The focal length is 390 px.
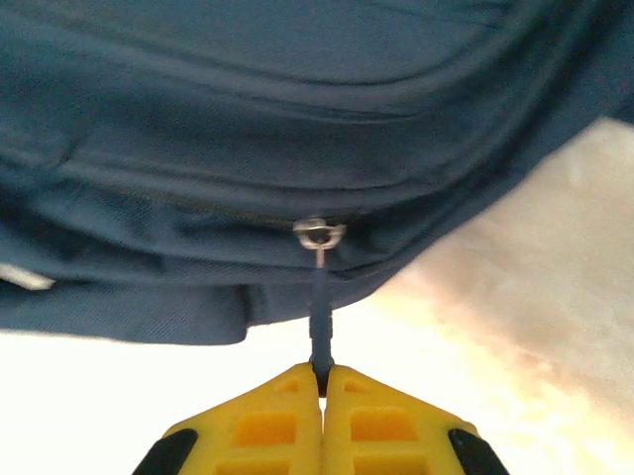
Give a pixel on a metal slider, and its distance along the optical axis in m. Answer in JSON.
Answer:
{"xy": [319, 234], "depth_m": 0.145}

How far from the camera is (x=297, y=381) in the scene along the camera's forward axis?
8.2 cm

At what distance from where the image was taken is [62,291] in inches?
5.96

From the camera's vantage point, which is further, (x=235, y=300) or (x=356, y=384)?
(x=235, y=300)

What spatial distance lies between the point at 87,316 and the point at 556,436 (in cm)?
20.1

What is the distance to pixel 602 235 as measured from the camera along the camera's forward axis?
0.536ft

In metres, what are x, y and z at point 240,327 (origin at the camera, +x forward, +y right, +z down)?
(0.164, -0.032, 0.036)

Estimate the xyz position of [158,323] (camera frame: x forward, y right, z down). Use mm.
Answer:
(154, -63, 32)

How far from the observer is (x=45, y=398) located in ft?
0.62

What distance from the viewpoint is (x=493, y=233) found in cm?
16.8

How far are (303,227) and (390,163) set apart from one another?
0.129 ft

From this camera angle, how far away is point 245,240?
0.15m

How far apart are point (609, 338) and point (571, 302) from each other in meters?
0.02

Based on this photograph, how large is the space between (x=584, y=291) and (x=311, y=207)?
0.12 meters

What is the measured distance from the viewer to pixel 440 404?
6.74 inches

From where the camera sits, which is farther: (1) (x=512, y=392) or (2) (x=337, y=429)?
(1) (x=512, y=392)

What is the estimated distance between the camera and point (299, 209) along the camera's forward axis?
5.62 inches
